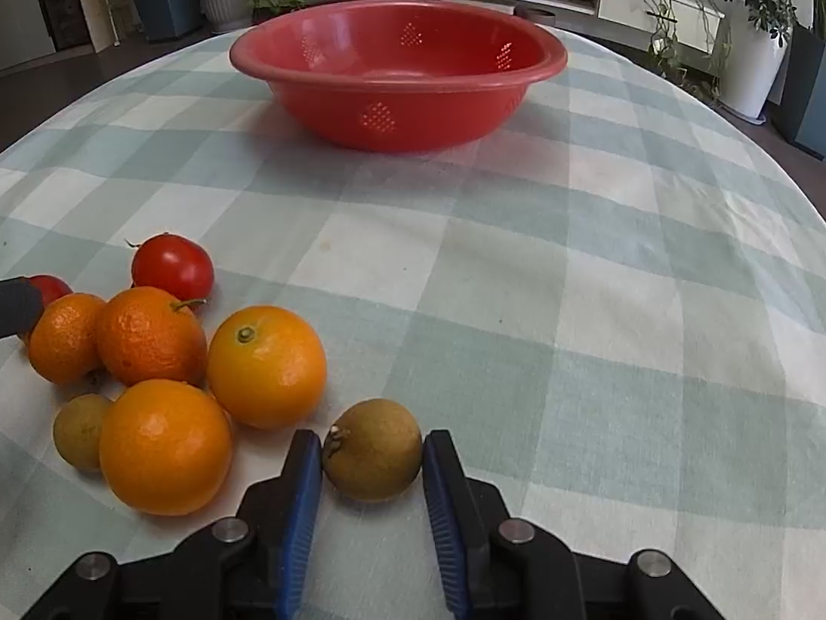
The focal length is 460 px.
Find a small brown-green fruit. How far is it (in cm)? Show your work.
Location: (374, 445)
Endpoints: (371, 399), (371, 501)
Apparent span = 501 - 399 = 102 px
Actual span ≈ 2.7 cm
Distance = focal length · actual span / apparent span = 460 · 2.7 / 102 = 12.2 cm
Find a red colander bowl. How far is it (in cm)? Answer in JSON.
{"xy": [387, 100], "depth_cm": 18.7}
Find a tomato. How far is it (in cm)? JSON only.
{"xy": [173, 264], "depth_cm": 15.7}
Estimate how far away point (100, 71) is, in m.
1.939
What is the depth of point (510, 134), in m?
0.252
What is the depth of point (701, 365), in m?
0.145
